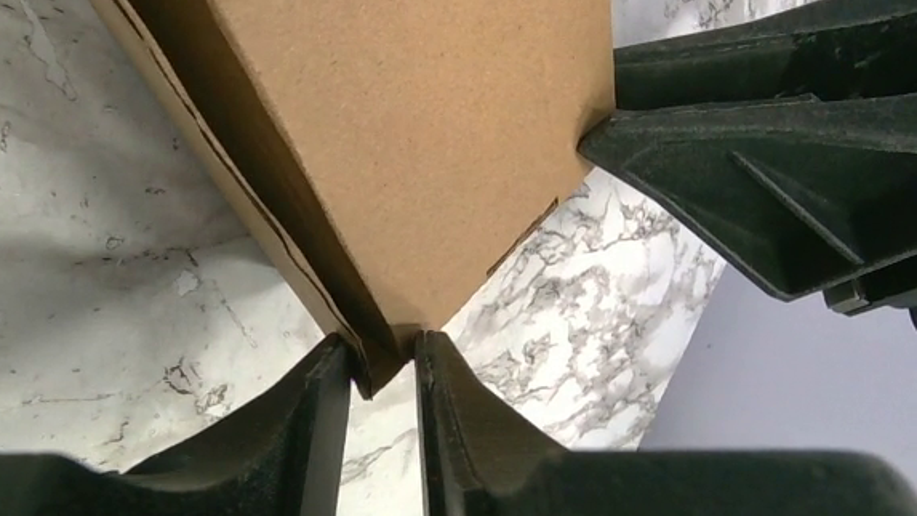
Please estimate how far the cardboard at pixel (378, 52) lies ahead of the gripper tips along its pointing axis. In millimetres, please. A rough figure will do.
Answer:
15
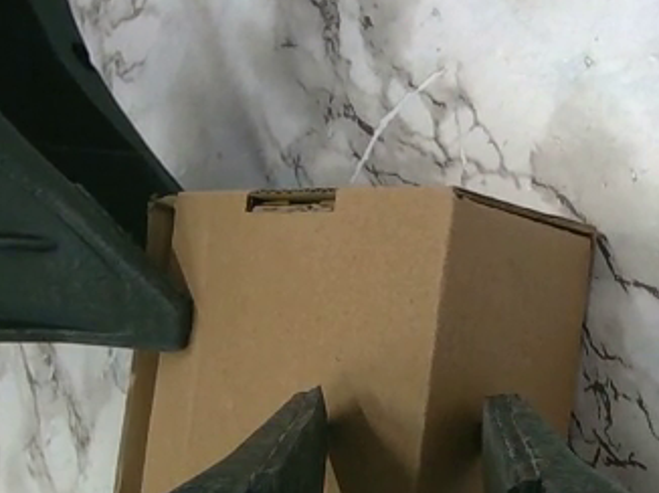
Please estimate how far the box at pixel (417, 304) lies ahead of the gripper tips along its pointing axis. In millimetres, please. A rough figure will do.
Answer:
9
